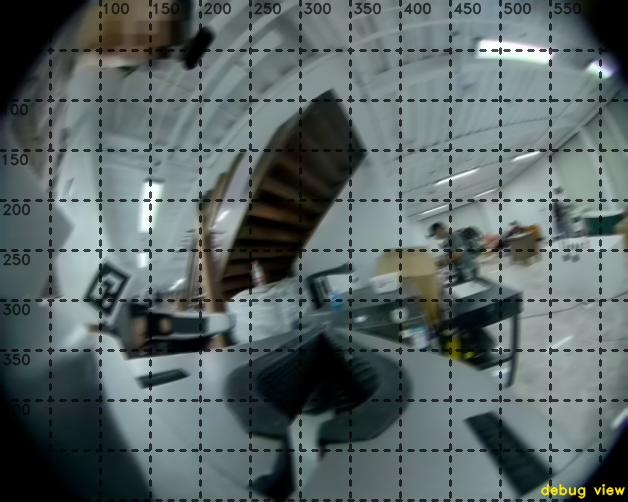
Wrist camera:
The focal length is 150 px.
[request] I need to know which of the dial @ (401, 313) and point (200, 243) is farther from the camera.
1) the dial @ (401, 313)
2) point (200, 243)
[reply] 2
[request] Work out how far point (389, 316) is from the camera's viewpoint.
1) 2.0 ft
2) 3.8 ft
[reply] 1
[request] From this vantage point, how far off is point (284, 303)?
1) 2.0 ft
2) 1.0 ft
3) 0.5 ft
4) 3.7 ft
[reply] 4
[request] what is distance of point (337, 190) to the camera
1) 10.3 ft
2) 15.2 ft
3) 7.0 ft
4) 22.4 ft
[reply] 3
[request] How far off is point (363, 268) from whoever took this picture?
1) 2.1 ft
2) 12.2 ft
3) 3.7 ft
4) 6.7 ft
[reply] 4
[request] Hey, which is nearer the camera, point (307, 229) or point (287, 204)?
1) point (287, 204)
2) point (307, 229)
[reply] 1
